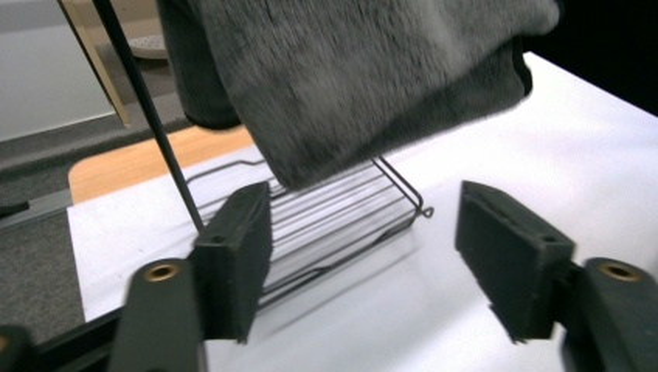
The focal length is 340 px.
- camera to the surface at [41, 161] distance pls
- 119.7 cm
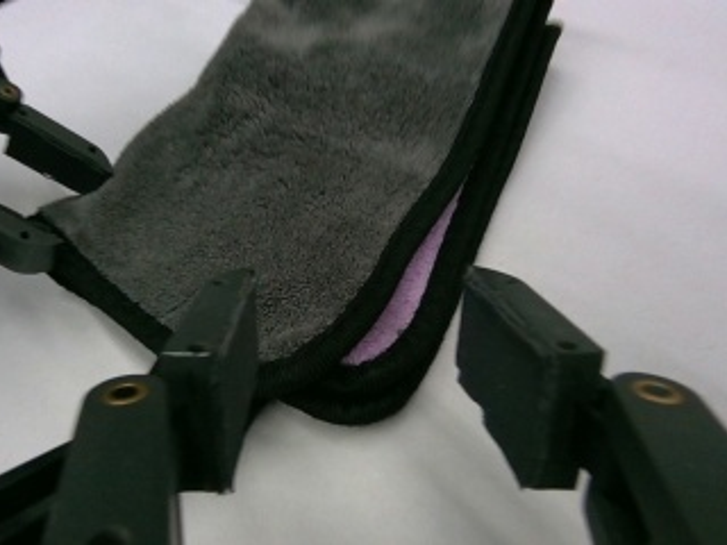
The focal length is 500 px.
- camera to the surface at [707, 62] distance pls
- 21.5 cm
